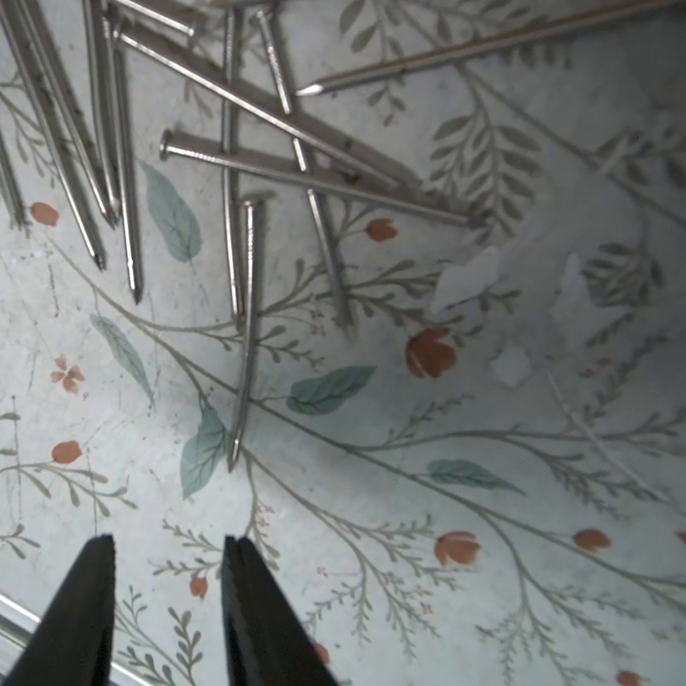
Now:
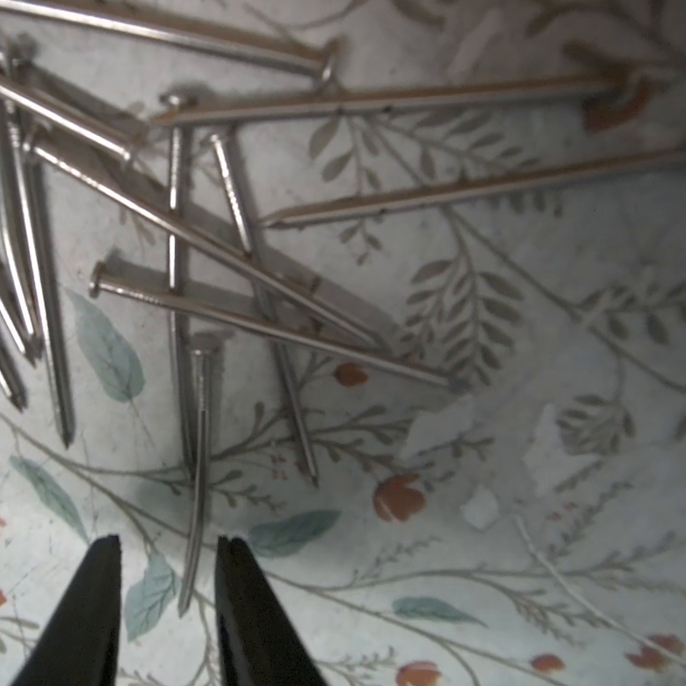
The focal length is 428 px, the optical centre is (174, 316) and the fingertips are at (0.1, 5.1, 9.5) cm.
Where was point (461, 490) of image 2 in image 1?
[491, 345]
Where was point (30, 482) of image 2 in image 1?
[105, 338]
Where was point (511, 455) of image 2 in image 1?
[538, 308]
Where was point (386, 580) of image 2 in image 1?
[420, 440]
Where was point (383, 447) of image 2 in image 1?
[413, 301]
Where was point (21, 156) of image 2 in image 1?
[111, 43]
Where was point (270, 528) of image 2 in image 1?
[310, 384]
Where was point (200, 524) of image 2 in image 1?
[248, 380]
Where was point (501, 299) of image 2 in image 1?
[518, 150]
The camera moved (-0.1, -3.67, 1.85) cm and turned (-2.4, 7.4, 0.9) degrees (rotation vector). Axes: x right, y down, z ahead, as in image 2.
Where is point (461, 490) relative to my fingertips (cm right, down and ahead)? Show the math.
Same point in image 1: (491, 345)
Lens distortion: small
With the camera's turn undone = (491, 345) rotated by (2.4, -7.4, -0.9) degrees = (412, 321)
Parallax in y = 321 - 490 = -169 px
Pixels from centre = 321 - 316 = 5 px
Depth = (focal length * move down - pixels from centre * move ahead) / parallax = (428 * (-3.67) - 5 * 1.85) / (-169) = (-1570.76 - 9.25) / (-169) = -1580.01 / (-169) = 9.3 cm
Right of the camera ~ 6.3 cm
Down from the camera ~ 3.6 cm
Offset = (right, down, depth) - fingertips = (6.3, 3.6, 9.3) - (0.1, 5.1, 9.5) = (6.2, -1.5, -0.2) cm
Would the fingertips close on that exact spot? no
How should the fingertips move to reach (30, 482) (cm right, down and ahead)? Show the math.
Same point in image 1: (105, 338)
Lens distortion: small
With the camera's turn undone = (105, 338) rotated by (2.4, -7.4, -0.9) degrees = (47, 322)
Parallax in y = 322 - 482 = -160 px
Pixels from centre = 322 - 316 = 6 px
Depth = (focal length * move down - pixels from centre * move ahead) / parallax = (428 * (-3.67) - 6 * 1.85) / (-160) = (-1570.76 - 11.1) / (-160) = -1581.86 / (-160) = 9.9 cm
Right of the camera ~ -3.3 cm
Down from the camera ~ 3.6 cm
Offset = (right, down, depth) - fingertips = (-3.3, 3.6, 9.9) - (0.1, 5.1, 9.5) = (-3.4, -1.5, 0.4) cm
Would the fingertips close on that exact spot? maybe
